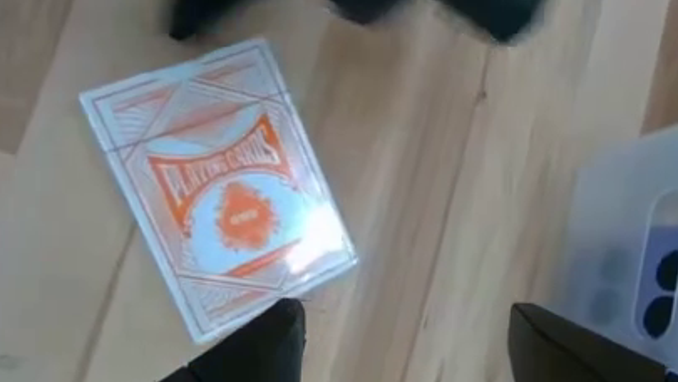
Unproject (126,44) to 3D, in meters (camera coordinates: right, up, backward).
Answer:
(-0.077, 0.053, -0.204)

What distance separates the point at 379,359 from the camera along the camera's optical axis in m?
0.226

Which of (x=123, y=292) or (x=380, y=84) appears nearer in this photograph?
(x=123, y=292)

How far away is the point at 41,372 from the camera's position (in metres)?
0.185

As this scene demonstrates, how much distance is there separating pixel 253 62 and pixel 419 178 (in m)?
0.084

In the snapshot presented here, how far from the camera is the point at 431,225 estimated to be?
9.43 inches

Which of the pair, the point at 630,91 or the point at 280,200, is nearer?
the point at 280,200

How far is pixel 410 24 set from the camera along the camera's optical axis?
0.803ft

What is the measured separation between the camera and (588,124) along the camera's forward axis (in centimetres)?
27.4

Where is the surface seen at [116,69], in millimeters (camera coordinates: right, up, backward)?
(-80, 43, -202)

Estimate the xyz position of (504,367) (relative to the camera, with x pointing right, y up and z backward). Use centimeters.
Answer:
(7.7, -8.2, -24.6)

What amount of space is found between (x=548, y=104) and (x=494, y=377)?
0.133 m

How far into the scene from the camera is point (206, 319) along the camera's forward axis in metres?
0.205

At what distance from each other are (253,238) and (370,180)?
0.181 ft

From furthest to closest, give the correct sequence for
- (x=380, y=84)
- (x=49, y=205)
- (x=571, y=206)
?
(x=571, y=206)
(x=380, y=84)
(x=49, y=205)

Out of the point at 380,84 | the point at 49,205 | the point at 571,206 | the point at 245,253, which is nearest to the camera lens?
the point at 49,205

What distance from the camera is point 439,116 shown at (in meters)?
0.245

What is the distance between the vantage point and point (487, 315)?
9.65 inches

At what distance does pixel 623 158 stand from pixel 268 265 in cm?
16.5

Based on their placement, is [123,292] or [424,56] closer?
[123,292]

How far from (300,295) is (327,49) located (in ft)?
0.332

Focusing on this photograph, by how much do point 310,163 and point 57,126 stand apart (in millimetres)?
92

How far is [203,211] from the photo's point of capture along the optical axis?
8.18 inches
